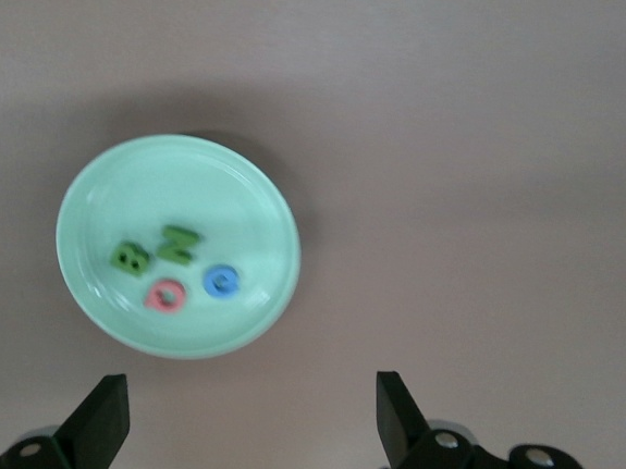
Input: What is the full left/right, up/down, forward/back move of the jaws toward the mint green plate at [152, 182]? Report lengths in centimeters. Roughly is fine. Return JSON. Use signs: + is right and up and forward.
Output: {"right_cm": -9, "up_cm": 7, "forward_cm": 20}
